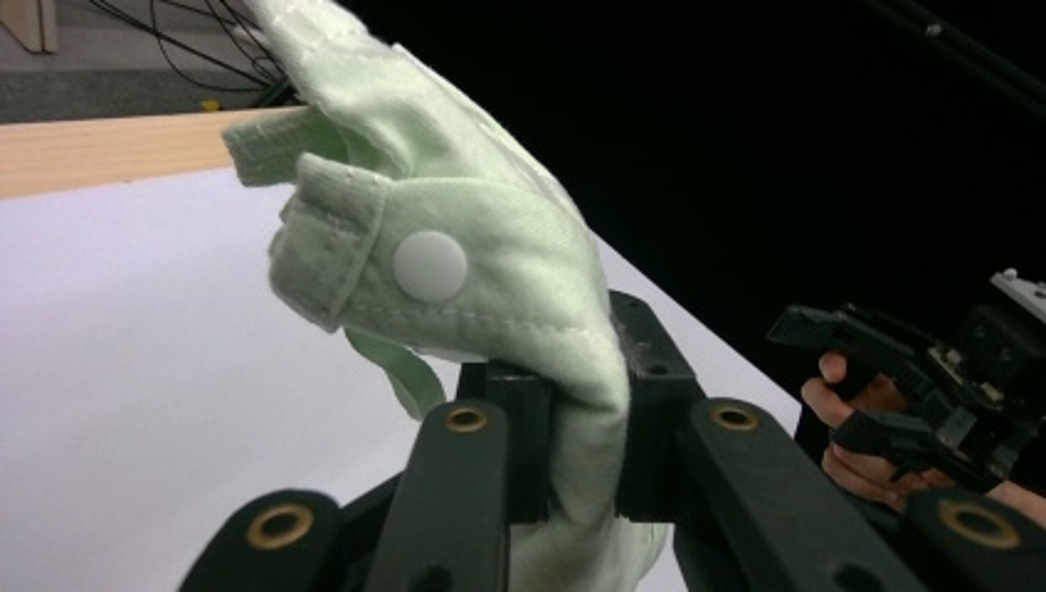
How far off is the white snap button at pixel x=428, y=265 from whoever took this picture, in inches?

Somewhere near 3.2 inches.

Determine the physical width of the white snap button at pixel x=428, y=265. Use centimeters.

Somewhere near 1.1 centimeters.

